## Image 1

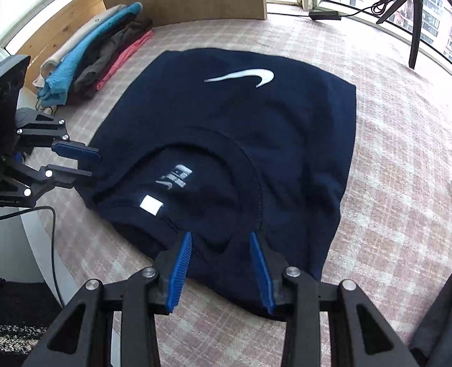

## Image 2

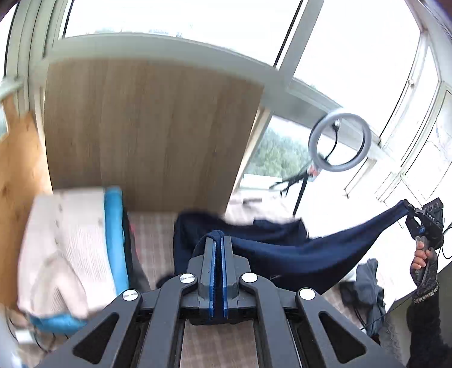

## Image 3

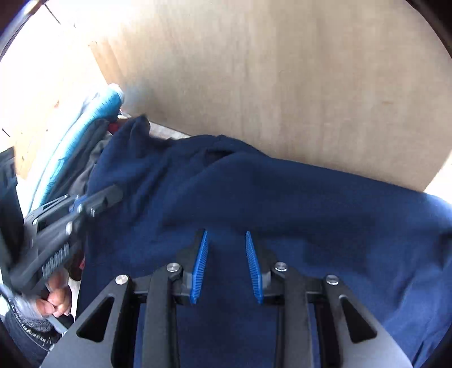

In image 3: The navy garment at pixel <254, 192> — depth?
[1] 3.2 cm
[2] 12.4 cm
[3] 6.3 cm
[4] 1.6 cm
[2]
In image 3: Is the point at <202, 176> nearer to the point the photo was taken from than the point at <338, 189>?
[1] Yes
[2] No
[2]
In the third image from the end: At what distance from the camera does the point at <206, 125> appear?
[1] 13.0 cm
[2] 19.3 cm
[2]
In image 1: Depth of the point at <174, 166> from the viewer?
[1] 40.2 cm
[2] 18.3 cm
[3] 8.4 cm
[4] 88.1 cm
[2]
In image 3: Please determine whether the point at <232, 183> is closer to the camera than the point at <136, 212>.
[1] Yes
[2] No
[1]
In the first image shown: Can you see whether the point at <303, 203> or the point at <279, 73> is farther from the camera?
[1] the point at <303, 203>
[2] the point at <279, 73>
[2]
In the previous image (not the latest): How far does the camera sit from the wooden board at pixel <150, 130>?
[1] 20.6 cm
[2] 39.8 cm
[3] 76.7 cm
[2]
